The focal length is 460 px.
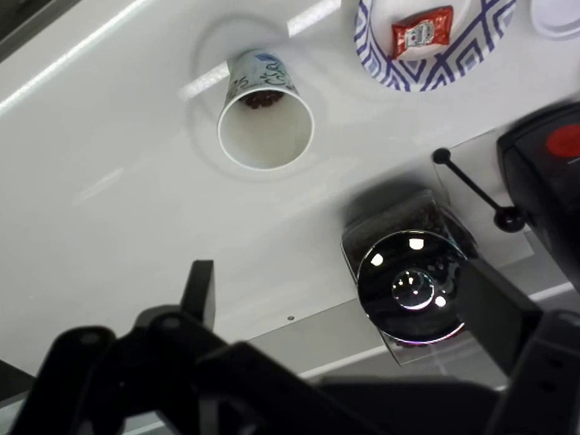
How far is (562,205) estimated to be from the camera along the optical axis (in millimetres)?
481

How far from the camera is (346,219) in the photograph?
653 millimetres

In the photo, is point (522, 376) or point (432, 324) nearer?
point (522, 376)

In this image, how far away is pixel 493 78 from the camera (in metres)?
0.53

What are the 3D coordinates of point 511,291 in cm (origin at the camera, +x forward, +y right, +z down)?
(13.8, 6.4, 2.1)

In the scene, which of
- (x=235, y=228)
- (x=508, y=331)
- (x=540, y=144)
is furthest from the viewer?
(x=235, y=228)

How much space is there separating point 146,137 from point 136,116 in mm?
28

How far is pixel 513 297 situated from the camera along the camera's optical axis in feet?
0.44

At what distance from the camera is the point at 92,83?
1.550 feet

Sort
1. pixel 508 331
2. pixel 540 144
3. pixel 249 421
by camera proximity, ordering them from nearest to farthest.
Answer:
pixel 249 421, pixel 508 331, pixel 540 144

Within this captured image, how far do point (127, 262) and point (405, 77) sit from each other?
17.99 inches

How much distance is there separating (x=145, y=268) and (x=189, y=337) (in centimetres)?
60.5

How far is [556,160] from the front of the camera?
508 mm

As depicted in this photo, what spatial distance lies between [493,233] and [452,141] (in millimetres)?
193

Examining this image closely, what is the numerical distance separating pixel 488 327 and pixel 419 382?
0.184 ft

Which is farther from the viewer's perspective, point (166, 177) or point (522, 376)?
point (166, 177)

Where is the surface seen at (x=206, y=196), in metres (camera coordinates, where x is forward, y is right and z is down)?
(0.597, -0.111, -0.028)

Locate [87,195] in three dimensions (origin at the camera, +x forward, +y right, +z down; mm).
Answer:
(571, -263, -29)

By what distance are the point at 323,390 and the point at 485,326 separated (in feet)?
0.25

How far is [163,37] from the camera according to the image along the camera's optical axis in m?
0.45

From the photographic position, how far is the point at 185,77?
18.96 inches

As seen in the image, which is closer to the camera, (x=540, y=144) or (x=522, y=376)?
(x=522, y=376)

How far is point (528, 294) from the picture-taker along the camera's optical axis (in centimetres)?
66.0
